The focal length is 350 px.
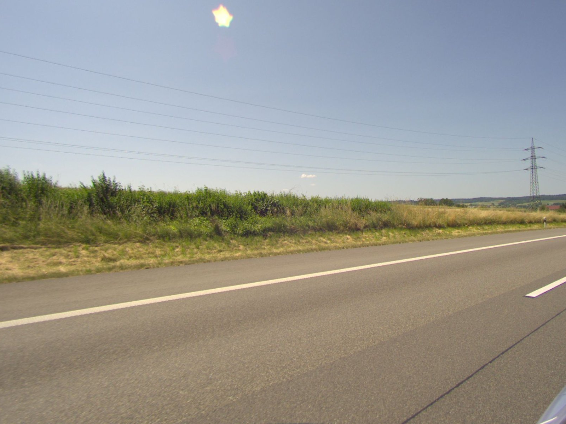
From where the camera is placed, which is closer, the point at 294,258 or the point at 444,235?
the point at 294,258

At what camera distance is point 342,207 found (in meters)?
21.8

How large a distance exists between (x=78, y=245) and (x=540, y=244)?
18.8 m

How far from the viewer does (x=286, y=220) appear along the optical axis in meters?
17.7

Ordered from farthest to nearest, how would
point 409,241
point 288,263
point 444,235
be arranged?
point 444,235
point 409,241
point 288,263

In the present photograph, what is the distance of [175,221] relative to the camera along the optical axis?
14743mm

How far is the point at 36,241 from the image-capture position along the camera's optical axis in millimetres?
10979

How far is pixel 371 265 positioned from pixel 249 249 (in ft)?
19.2

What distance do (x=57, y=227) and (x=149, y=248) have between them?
111 inches

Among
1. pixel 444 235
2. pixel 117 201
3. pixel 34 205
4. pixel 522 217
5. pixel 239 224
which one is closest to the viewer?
pixel 34 205

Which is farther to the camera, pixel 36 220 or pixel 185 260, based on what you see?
pixel 36 220

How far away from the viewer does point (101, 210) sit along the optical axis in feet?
44.0

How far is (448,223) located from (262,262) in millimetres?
20727

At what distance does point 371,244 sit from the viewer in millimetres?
15615

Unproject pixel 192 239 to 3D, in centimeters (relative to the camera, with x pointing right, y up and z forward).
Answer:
(-347, -103, 1371)

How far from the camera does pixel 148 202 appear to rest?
48.3 feet

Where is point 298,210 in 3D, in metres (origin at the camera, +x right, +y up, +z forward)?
(0.80, 0.07, 17.37)

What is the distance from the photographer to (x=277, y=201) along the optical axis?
18525 mm

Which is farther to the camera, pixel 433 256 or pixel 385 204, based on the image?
pixel 385 204

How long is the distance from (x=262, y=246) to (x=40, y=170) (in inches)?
334

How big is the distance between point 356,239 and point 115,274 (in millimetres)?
12376

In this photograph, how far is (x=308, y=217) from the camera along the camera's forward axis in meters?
18.9

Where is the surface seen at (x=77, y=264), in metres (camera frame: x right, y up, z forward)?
(-5.71, -1.42, 10.09)
